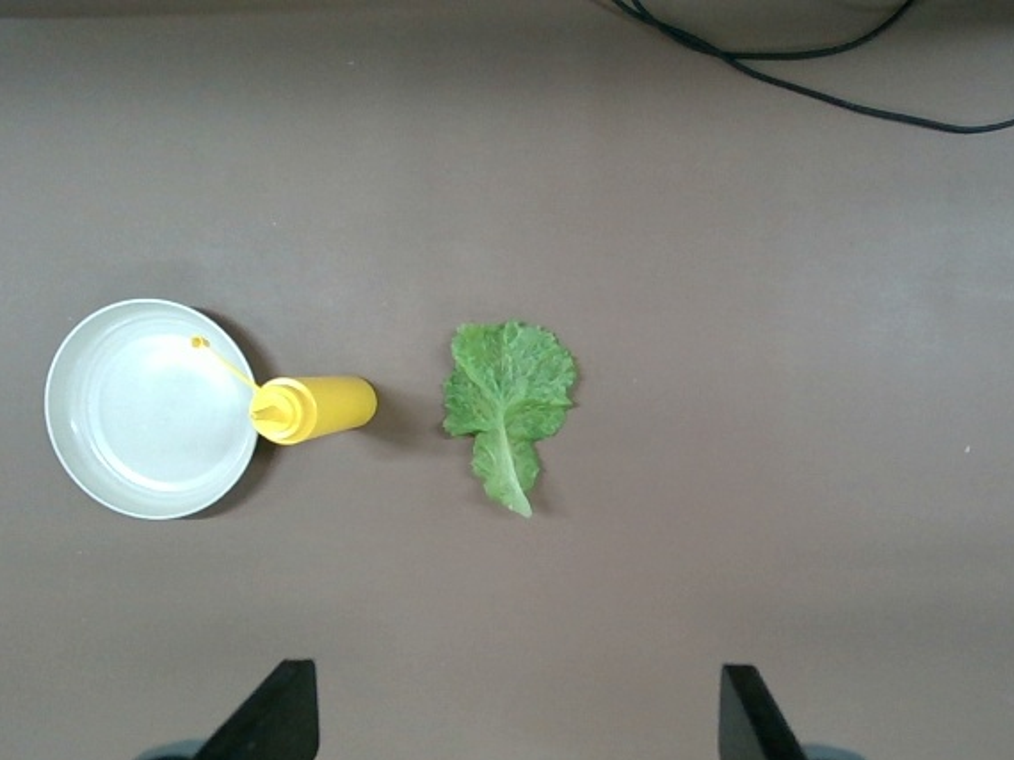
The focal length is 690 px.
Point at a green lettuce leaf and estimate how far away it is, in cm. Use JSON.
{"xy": [507, 387], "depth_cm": 59.9}
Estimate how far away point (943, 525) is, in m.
0.606
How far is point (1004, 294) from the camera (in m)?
0.587
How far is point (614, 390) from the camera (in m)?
0.613
